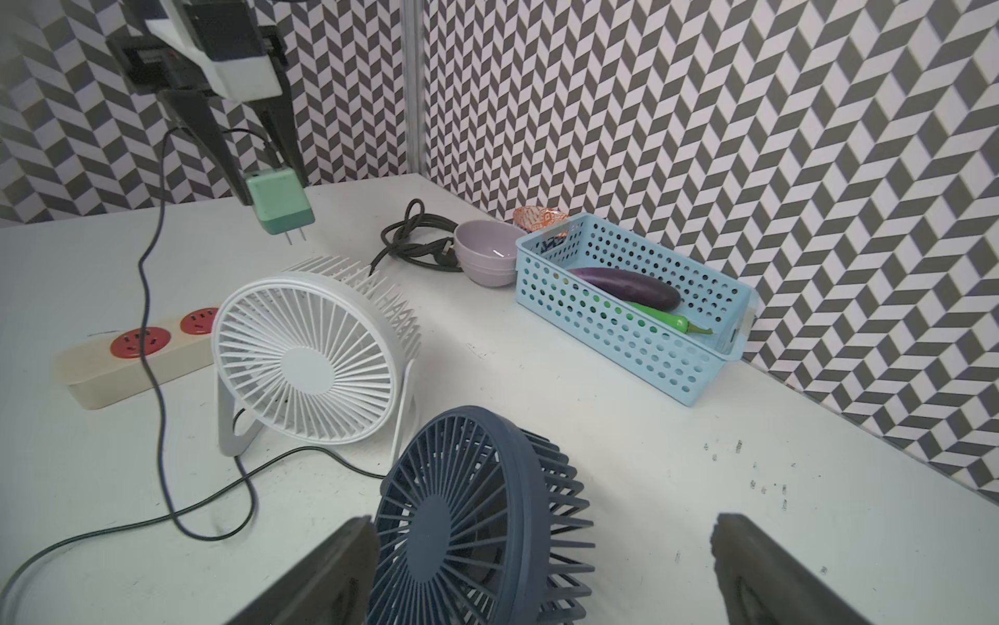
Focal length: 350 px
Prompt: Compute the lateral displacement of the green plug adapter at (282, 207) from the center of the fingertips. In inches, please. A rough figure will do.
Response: left: 9 in

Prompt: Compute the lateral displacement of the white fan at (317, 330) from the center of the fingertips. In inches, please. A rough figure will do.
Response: left: 6 in

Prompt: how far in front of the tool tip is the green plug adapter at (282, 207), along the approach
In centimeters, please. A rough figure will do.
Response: 27 cm

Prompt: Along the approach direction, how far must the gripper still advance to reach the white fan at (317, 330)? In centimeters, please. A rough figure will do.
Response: 15 cm

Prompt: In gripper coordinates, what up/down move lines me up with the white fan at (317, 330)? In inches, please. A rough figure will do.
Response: down: 1 in

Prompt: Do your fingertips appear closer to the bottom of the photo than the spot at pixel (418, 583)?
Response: no

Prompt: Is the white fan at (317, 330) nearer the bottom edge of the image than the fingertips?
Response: no

